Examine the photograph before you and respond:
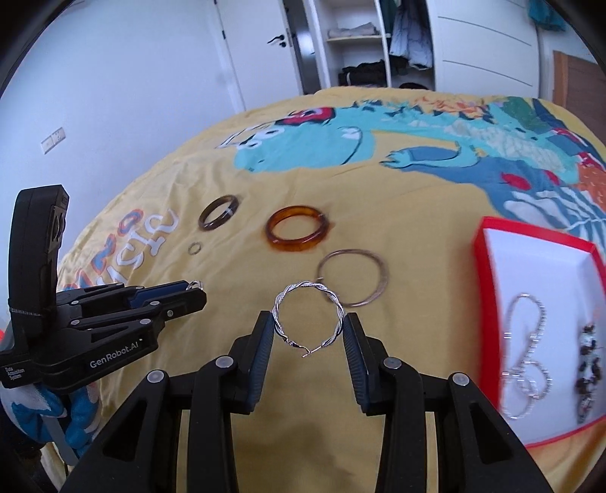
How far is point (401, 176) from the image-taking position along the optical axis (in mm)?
309

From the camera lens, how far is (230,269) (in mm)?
256

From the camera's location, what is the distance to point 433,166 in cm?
31.6

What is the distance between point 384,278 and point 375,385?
0.497 feet

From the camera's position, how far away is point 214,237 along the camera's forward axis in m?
0.305

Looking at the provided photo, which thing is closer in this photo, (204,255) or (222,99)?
(204,255)

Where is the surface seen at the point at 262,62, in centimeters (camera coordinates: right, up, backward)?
(-37.2, 160.2, -137.8)

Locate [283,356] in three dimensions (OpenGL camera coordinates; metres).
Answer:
(-0.020, -0.080, -0.181)

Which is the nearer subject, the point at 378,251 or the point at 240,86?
the point at 378,251

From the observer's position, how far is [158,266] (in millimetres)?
287

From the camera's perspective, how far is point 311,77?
56.94 inches

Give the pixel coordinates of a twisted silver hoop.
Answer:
[309,318]

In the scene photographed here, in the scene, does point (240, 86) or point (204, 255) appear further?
point (240, 86)

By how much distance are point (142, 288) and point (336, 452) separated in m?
0.192

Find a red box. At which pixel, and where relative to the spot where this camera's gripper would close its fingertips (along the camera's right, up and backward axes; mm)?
(483, 265), offset (156, 30, -38)

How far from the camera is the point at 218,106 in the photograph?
175.7 cm

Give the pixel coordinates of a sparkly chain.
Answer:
(534, 339)

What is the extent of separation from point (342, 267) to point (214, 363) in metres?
0.175

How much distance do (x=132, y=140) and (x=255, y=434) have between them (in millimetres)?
1783

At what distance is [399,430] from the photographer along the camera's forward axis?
1.85 inches
